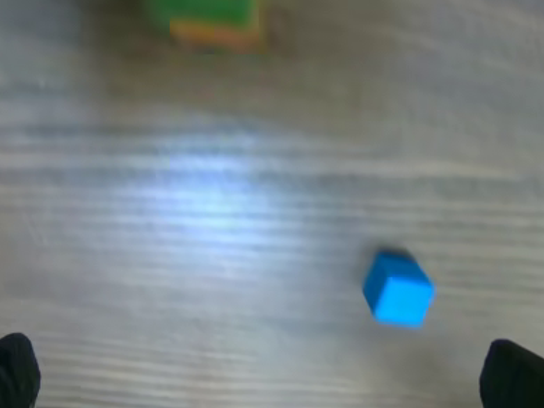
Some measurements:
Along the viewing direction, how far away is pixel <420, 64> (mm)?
220

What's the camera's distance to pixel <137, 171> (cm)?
22.5

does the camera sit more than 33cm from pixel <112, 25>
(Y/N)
N

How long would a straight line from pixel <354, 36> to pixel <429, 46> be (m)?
0.036

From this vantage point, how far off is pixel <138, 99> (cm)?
21.3

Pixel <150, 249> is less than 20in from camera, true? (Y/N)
Y

